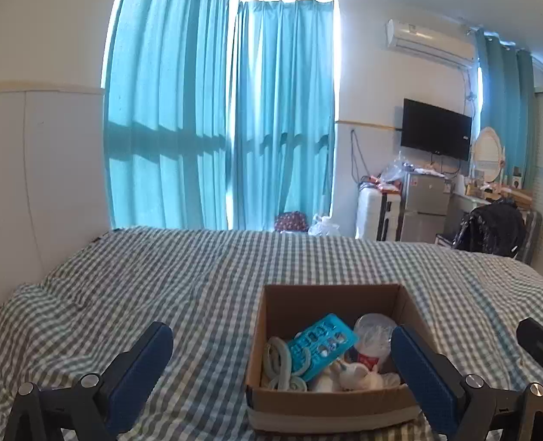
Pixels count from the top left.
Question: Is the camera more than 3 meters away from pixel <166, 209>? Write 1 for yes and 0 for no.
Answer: 0

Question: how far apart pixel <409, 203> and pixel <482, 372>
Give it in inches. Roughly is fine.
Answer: That's roughly 70 inches.

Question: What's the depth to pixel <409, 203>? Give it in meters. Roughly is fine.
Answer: About 1.83 meters from the camera.

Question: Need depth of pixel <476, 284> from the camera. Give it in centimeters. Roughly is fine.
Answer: Around 47 centimeters.

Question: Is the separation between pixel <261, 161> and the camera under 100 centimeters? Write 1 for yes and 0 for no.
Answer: 0

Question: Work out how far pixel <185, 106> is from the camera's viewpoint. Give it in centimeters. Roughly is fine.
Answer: The depth is 138 centimeters.

